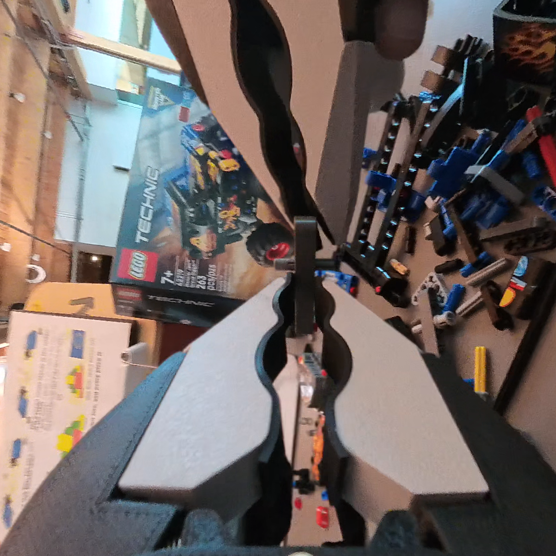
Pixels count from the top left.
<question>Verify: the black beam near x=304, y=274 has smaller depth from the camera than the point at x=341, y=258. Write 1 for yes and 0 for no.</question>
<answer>1</answer>
